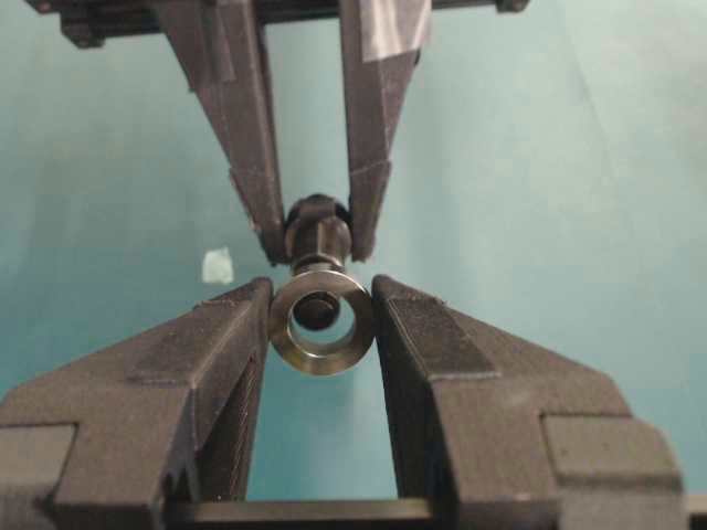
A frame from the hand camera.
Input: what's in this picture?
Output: Two pairs of dark gripper fingers face each other over a blue-green surface, one holding a metal ring and the other a cylindrical metal part.
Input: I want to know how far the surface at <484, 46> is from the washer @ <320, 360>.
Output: 198 mm
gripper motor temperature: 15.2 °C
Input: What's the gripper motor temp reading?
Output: 15.2 °C
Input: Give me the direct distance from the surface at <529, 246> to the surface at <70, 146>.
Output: 169 mm
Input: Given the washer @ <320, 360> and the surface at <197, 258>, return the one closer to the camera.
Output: the washer @ <320, 360>
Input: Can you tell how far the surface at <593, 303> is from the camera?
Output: 235 mm
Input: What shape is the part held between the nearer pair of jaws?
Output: It's a round ring with a hole through the middle.
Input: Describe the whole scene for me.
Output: Two dark jaws in the foreground hold a metal ring between their tips. Just beyond it, a second pair of dark fingers grips a cylindrical metal part whose end shows through the ring. Behind everything is a plain blue-green surface with a small pale patch on it.
